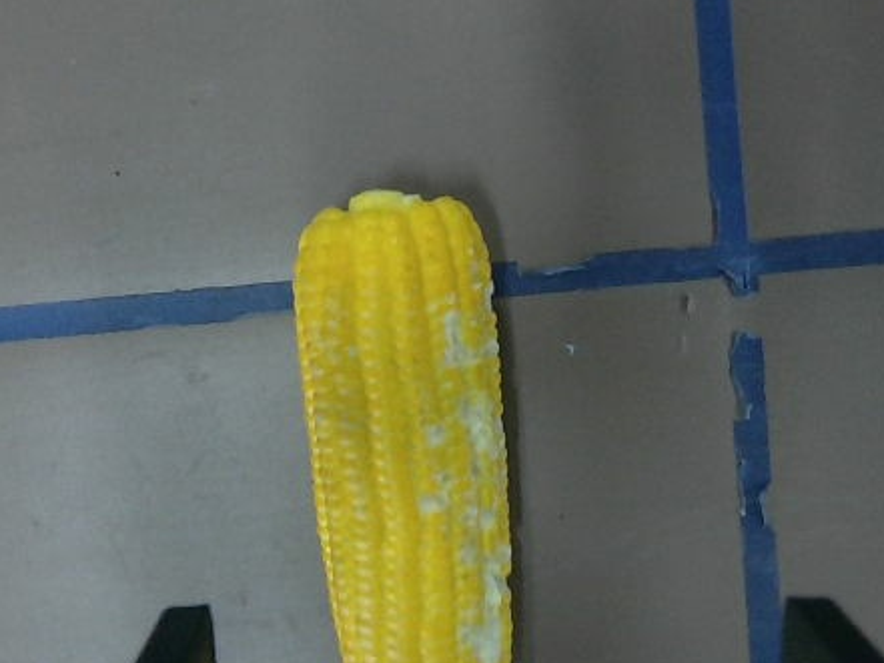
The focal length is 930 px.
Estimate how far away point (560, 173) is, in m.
0.265
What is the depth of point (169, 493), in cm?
27.0
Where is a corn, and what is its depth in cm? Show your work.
Position in the image: (393, 287)
Edge pixels: (315, 489), (505, 474)
Size in pixels = sqrt((505 - 315)^2 + (489 - 474)^2) = 191 px
True size: about 4.8 cm
Distance from the camera = focal length * true size / size in pixels = 930 * 4.8 / 191 = 23.4 cm
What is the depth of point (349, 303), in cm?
22.2
